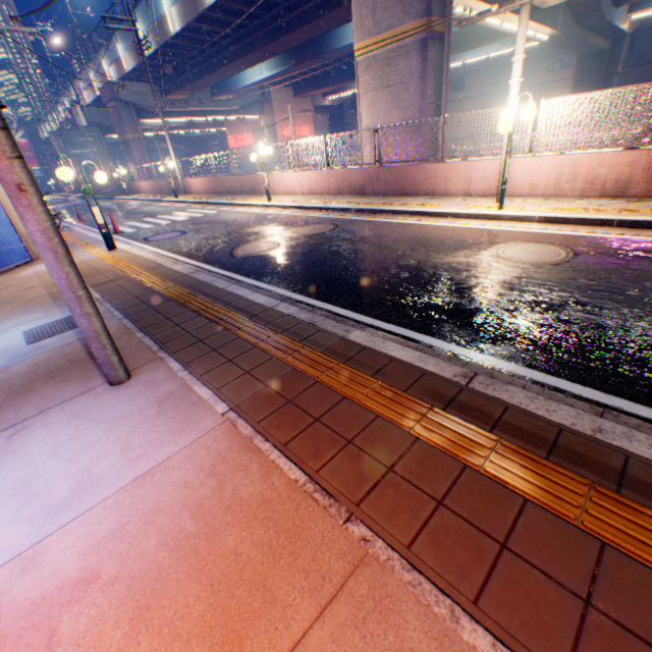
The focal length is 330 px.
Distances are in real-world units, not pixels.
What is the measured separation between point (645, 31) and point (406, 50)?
139 feet

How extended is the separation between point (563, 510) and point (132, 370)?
383cm

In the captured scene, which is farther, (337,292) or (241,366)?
(337,292)

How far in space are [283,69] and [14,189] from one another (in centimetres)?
3189

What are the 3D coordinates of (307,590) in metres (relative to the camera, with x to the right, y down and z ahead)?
(-0.09, 1.28, 1.58)

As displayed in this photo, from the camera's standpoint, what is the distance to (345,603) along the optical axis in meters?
1.51

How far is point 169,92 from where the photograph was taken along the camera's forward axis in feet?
101

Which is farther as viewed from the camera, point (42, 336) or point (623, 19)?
point (623, 19)

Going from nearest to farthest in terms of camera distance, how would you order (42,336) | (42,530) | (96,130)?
(42,530) < (42,336) < (96,130)

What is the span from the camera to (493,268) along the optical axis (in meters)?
5.45

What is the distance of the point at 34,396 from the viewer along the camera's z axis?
328 centimetres

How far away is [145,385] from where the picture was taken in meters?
3.24

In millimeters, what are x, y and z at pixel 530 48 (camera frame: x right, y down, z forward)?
(24925, -33876, 39781)

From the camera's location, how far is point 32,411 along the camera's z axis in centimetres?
308

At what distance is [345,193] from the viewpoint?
44.1ft

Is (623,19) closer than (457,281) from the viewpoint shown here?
No

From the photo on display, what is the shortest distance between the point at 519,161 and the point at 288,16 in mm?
17409

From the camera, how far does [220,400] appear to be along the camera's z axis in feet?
9.50

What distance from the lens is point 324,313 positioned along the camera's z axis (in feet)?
15.3

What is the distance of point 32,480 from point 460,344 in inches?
155

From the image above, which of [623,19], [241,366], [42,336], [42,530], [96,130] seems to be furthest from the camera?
[96,130]

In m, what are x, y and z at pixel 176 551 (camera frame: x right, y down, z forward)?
(-0.83, 1.25, 1.80)

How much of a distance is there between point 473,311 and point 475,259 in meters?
2.13
